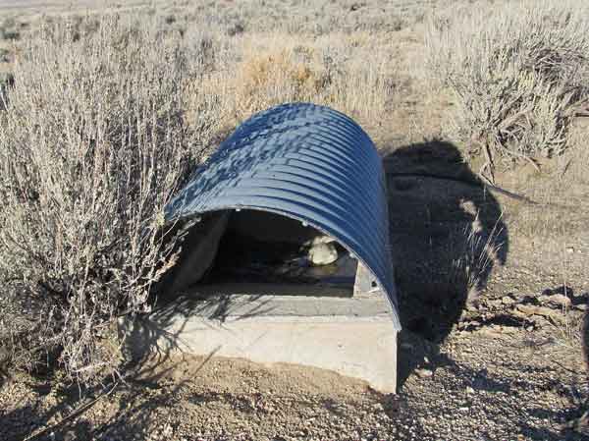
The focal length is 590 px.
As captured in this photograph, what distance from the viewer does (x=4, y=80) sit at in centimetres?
1226

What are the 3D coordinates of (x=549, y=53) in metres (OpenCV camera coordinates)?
(4.59, -3.01, 10.71)

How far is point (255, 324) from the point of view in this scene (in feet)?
14.3

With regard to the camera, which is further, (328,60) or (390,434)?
(328,60)

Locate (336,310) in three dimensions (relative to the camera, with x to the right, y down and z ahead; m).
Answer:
(0.30, 0.65, 4.29)

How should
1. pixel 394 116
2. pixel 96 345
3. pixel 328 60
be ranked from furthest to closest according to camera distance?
pixel 328 60 → pixel 394 116 → pixel 96 345

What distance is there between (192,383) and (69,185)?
1.66 m

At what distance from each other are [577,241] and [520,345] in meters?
2.46

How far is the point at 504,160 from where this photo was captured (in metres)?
9.30

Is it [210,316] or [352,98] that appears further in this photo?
[352,98]

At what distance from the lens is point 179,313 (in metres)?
4.48

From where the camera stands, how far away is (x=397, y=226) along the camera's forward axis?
7.52m

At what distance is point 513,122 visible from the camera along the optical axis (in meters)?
9.56

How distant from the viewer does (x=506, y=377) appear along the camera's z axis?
14.8ft

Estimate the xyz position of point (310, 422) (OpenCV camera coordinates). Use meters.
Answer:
(0.11, 1.33, 3.90)

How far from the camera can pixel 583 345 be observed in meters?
4.87

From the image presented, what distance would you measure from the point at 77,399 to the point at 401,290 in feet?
10.6

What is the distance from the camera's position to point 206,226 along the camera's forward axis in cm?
617

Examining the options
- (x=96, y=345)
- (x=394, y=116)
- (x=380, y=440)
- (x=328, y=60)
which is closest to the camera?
(x=380, y=440)

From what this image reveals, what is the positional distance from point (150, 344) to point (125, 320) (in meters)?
0.27

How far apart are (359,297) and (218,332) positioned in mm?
1086

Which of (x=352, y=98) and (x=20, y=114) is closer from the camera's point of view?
(x=20, y=114)

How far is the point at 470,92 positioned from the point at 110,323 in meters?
7.23
